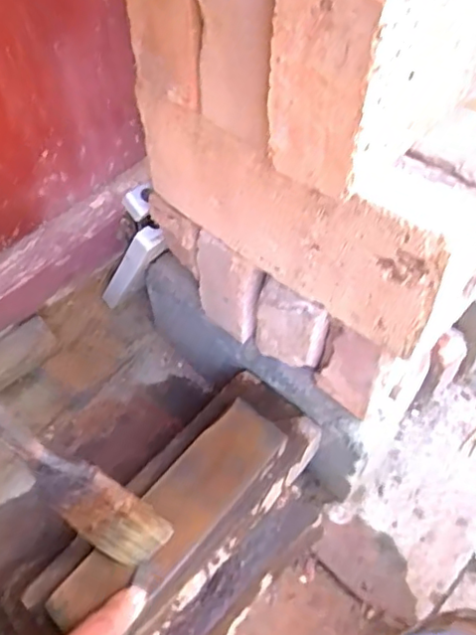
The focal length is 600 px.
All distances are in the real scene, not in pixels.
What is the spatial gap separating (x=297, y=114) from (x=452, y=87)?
0.340ft

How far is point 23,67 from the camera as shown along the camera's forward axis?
54.9 centimetres

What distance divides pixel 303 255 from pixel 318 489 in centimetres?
27.7

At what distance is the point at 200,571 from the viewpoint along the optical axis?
453mm

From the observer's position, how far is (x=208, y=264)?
18.82 inches

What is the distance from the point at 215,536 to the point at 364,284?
8.41 inches

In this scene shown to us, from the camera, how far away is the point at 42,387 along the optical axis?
625mm

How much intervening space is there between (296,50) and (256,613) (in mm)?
449

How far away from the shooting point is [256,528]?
1.669 ft

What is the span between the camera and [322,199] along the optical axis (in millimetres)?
331

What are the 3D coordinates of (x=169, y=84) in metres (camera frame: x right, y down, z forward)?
(-0.042, -0.141, 0.345)

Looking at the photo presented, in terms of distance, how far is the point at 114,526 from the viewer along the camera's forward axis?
16.09 inches

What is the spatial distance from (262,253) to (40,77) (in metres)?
0.337

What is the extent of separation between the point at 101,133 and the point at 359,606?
0.530 metres

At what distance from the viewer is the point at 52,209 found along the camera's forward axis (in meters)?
0.686

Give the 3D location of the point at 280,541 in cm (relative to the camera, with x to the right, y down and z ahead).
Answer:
(2.9, 17.0, 50.8)

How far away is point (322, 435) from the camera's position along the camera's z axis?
50.3cm

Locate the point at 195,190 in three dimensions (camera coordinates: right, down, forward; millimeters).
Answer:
(-32, -93, 427)
